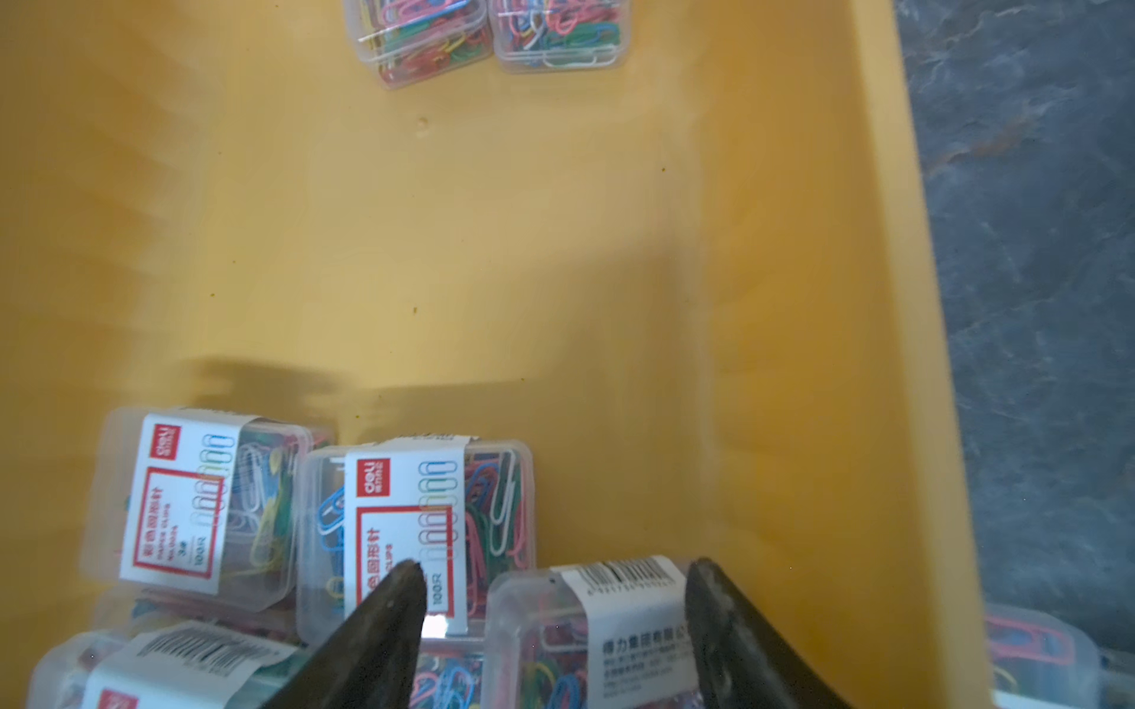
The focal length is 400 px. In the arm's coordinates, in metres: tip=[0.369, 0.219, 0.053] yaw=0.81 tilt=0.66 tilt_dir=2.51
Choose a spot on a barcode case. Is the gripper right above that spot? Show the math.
Barcode case: pixel (620, 614)
Spot straight below the gripper: (557, 580)
Offset right in the image: about 0.015 m
Offset up in the image: about -0.005 m
Image right, in the arm's axes = (cos(yaw), sin(yaw)) = (cos(0.81), sin(0.81)) = (0.689, 0.724)
Image up, in the arm's axes = (-sin(yaw), cos(yaw)) = (-0.724, 0.689)
Move = offset right * image right + offset up * image up = 0.015 * (0.689, 0.724) + (-0.005) * (-0.724, 0.689) = (0.014, 0.007) m
Target = tip + move = (0.369, 0.219) + (0.014, 0.007) = (0.383, 0.226) m
Distance to move = sqrt(0.014^2 + 0.007^2) = 0.016 m
Lined up (within 0.02 m)? 0.016 < 0.02, so yes
